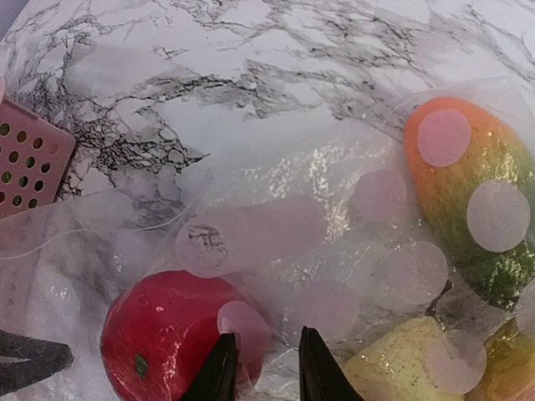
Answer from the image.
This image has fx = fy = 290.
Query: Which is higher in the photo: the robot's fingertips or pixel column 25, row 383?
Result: the robot's fingertips
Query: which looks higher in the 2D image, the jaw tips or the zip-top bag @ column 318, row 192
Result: the zip-top bag @ column 318, row 192
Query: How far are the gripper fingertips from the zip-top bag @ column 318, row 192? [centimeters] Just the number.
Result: 8.7
